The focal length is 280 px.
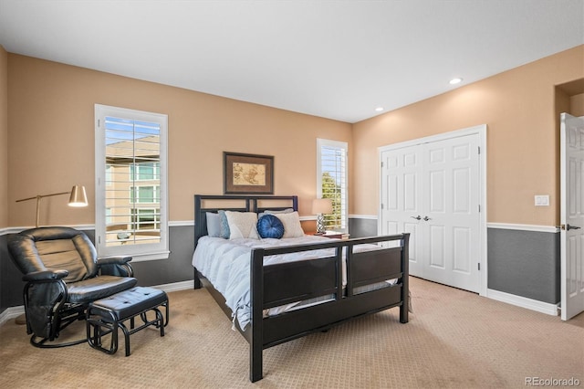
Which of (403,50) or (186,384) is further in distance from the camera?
(403,50)

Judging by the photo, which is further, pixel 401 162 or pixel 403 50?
pixel 401 162

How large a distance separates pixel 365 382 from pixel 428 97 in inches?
158

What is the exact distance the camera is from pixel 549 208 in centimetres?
312

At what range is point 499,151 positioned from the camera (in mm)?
3545

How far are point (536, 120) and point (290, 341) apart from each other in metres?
3.62

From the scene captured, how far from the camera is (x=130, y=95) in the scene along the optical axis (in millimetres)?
3639

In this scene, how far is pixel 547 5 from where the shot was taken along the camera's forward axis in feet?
7.49

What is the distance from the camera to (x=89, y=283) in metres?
2.69

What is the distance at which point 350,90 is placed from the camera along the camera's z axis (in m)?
4.09

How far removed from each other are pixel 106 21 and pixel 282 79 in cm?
196

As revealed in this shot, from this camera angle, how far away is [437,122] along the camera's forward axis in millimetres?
4238

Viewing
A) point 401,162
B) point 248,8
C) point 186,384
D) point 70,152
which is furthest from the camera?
point 401,162

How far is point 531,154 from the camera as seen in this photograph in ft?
10.7

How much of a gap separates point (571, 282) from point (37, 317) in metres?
5.22

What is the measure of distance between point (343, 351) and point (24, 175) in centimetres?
376

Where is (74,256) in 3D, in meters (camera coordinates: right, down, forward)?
(-2.28, 0.64, 2.92)

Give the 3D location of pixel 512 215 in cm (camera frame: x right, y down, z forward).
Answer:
(271, 25, 343)

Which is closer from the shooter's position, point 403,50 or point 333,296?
point 333,296

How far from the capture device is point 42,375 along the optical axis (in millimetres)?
2016

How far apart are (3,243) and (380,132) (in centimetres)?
545

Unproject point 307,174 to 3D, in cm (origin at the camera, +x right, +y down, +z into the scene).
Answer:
(30, -37, 520)

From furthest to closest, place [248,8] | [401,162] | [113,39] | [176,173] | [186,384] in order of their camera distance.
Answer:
1. [401,162]
2. [176,173]
3. [113,39]
4. [248,8]
5. [186,384]
